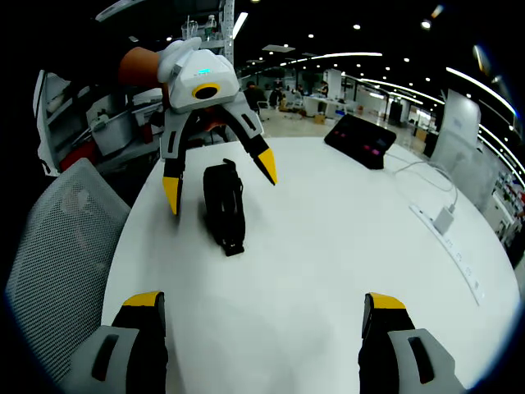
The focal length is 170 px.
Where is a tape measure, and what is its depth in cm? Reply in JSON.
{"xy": [223, 205], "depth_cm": 20.0}
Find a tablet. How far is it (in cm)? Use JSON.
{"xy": [356, 141], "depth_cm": 44.8}
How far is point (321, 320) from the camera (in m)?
0.14
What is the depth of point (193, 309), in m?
0.15
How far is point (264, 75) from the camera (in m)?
4.53
